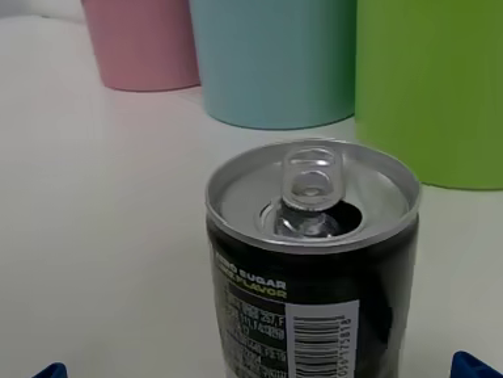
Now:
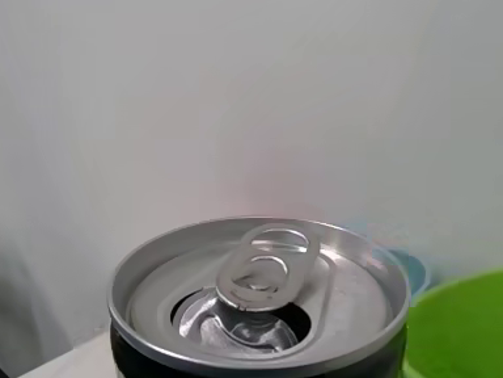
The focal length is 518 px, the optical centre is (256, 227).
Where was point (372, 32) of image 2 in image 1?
out of view
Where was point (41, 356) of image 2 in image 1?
out of view
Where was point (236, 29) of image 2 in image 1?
out of view
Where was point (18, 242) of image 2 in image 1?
out of view
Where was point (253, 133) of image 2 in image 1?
out of view
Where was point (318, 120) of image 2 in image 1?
out of view
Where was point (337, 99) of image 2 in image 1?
out of view
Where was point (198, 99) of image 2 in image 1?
out of view
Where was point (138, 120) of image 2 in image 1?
out of view
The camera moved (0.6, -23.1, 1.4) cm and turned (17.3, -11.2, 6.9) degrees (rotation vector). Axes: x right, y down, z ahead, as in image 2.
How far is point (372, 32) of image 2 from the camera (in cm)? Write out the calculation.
Match in image 1: out of view, so can't triangulate
Depth by eye ≈ 40.5 cm
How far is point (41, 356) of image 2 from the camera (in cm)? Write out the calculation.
Match in image 1: out of view, so can't triangulate
Depth by eye ≈ 155.5 cm
